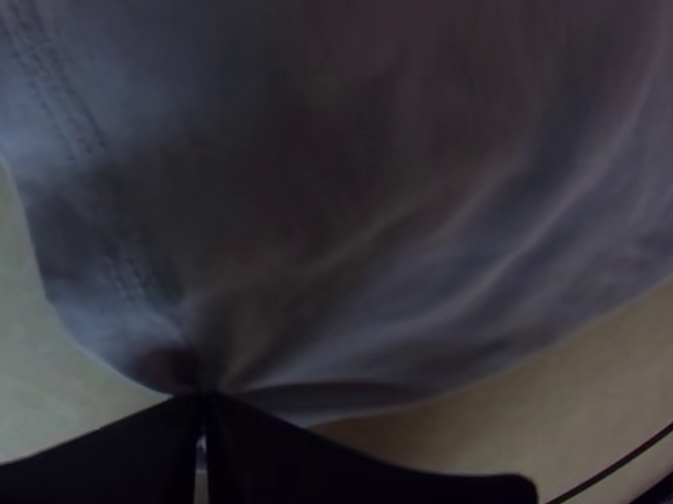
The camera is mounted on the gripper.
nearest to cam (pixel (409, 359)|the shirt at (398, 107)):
shirt at (398, 107)
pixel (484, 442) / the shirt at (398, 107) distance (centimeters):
13
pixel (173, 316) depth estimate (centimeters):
10
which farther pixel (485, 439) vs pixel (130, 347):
pixel (485, 439)
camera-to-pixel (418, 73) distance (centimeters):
8
